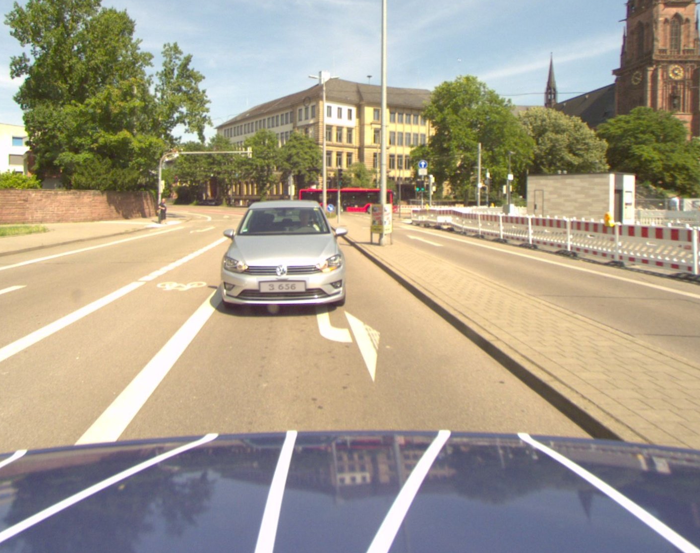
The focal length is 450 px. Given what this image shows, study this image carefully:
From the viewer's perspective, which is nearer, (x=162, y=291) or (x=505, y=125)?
(x=162, y=291)

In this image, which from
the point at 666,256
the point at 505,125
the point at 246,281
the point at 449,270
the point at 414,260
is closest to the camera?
the point at 246,281

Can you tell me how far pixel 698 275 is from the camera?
10.2 metres

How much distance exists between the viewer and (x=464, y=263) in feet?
40.1

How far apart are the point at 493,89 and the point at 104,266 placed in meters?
69.3

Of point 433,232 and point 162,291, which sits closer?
point 162,291

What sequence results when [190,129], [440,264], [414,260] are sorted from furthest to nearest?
[190,129]
[414,260]
[440,264]

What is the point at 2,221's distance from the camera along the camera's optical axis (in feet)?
81.0

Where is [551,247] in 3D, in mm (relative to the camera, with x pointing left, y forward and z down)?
(-6300, 15447, -1039)

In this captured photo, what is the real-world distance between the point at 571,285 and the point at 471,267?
2484 millimetres

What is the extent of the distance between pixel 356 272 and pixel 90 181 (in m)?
28.1

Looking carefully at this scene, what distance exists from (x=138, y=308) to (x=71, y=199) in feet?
89.6

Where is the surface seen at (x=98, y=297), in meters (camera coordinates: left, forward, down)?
(4.56, 7.78, 0.40)

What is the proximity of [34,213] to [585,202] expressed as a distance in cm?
3123

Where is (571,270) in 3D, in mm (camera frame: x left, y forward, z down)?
(-5289, 11884, -230)

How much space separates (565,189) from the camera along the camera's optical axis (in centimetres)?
2245

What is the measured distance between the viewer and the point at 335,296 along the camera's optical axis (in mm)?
6481

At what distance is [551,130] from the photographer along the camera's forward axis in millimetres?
69210

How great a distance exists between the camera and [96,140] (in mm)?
31294

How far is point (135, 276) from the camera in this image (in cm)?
996

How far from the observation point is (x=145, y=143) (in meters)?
32.6

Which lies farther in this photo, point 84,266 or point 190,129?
point 190,129

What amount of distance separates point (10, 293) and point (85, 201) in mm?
25669
